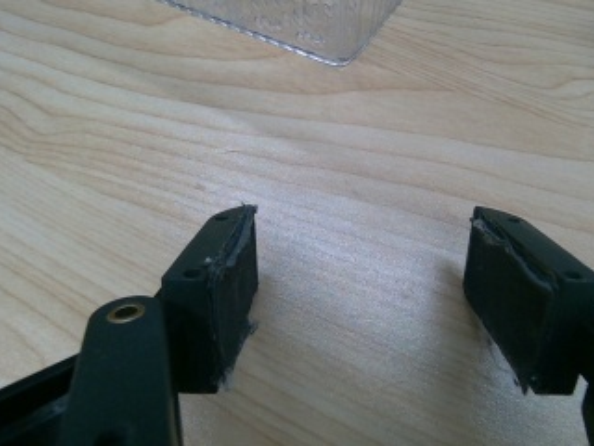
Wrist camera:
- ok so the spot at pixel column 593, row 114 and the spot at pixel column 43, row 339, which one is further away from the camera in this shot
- The spot at pixel column 593, row 114.
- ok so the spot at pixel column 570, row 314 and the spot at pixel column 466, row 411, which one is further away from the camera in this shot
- The spot at pixel column 466, row 411.
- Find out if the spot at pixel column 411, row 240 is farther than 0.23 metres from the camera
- Nope.
